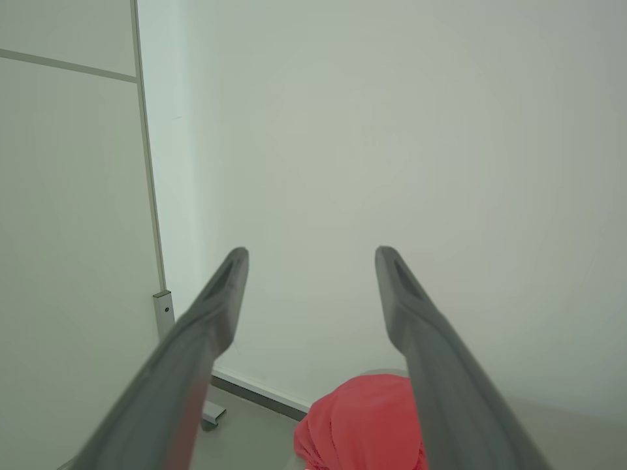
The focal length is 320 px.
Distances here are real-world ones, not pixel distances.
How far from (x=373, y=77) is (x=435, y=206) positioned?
10.94 inches

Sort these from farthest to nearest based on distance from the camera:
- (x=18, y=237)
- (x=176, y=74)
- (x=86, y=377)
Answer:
(x=176, y=74) > (x=86, y=377) > (x=18, y=237)

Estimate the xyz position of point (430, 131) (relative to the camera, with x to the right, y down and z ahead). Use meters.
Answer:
(0.216, -0.191, 0.589)

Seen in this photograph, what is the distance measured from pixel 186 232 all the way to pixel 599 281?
0.895 m

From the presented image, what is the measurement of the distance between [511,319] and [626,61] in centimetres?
43.7

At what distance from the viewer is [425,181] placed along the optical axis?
0.600 meters

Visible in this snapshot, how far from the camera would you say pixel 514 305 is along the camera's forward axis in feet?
1.810

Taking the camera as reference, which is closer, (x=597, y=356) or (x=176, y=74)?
(x=597, y=356)

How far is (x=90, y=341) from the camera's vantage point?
667 mm

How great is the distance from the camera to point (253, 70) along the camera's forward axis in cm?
73.5

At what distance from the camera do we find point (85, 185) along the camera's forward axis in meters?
0.638

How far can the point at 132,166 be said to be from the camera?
721 mm

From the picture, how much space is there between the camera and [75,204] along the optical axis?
62.4 cm

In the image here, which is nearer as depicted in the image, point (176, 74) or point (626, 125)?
point (626, 125)

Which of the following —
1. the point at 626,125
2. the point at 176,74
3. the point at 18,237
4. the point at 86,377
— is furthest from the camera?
the point at 176,74

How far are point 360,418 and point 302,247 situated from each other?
0.437 m

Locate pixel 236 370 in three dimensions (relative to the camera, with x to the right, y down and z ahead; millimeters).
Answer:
(-218, 386, 872)

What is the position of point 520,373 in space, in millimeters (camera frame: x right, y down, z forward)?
(378, 252, 556)

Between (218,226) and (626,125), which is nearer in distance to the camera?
(626,125)

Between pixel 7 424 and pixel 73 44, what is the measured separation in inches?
29.00

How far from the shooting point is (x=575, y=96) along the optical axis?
48.8 cm

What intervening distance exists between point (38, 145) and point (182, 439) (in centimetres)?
72.6

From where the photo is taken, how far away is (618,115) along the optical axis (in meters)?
0.467
